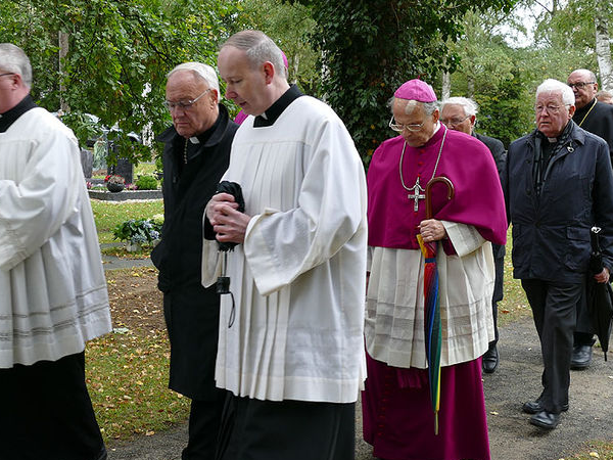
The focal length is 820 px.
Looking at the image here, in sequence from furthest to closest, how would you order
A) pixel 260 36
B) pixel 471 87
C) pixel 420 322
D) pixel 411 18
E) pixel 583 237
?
pixel 471 87 > pixel 411 18 > pixel 583 237 > pixel 420 322 > pixel 260 36

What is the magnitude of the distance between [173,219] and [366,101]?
7488 millimetres

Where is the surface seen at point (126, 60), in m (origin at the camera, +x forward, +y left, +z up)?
(10.80, 2.40, 2.26)

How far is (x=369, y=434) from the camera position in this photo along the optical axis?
16.2 feet

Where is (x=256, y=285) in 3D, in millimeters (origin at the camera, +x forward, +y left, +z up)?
(3284, 199, -222)

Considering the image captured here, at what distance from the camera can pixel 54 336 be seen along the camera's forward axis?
428 cm

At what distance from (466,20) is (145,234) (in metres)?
19.4

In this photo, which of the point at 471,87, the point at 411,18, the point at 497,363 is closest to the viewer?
the point at 497,363

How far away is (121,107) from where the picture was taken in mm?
11100

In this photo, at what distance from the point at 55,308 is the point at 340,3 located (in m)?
7.86

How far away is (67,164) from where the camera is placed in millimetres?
4247

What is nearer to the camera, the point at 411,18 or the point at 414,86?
the point at 414,86

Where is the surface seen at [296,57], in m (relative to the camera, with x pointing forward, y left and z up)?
(30.68, 0.37, 6.43)

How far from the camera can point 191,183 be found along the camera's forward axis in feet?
13.5

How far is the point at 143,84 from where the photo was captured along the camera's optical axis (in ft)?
36.5

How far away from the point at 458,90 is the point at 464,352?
1353 inches

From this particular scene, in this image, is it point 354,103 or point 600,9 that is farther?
point 600,9

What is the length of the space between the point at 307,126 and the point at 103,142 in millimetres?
21546

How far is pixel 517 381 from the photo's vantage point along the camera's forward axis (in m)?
6.79

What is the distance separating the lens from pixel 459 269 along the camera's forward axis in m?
4.87

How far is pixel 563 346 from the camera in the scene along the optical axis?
5.60m

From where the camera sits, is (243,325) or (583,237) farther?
(583,237)

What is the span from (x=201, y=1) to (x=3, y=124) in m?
7.58
